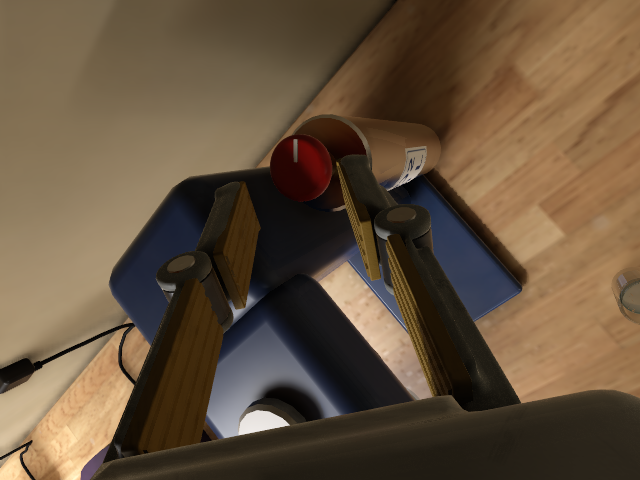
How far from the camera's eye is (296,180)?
21.3 cm

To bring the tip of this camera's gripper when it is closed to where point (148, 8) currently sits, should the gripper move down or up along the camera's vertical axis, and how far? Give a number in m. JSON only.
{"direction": "up", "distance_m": 0.123}

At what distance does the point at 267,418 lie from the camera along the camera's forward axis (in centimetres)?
19.6

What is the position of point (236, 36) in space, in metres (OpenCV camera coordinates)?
(-0.063, -0.154, 0.319)

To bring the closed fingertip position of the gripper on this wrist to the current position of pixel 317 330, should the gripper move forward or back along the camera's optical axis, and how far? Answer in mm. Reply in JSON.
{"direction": "forward", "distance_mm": 25}

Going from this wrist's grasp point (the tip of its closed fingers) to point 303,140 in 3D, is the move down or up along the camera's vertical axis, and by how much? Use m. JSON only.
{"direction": "up", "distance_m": 0.038}

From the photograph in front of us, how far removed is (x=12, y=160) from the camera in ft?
0.88

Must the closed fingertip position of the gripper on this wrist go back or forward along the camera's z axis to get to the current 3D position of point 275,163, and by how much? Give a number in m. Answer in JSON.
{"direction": "forward", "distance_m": 0.044}

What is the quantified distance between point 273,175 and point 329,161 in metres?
0.03

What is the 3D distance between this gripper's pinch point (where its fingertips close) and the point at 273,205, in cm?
7.1

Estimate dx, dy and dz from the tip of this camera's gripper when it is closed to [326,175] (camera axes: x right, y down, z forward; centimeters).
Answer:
(1.2, -2.1, 3.6)

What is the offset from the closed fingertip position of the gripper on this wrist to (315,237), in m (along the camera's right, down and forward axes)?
(0.006, 0.009, 0.078)

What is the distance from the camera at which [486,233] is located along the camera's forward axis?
1.519 ft

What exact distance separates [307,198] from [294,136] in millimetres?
31

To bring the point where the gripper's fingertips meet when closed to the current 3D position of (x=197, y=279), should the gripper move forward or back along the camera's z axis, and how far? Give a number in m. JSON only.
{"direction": "back", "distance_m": 0.048}

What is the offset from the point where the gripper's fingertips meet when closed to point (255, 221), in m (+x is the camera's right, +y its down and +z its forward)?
(-0.020, 0.003, 0.017)

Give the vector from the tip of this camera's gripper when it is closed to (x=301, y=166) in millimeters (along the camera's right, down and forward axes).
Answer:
(0, -26, 38)

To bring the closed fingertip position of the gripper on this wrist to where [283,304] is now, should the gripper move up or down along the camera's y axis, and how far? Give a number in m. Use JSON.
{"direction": "down", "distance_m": 0.041}

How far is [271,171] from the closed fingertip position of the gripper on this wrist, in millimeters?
55
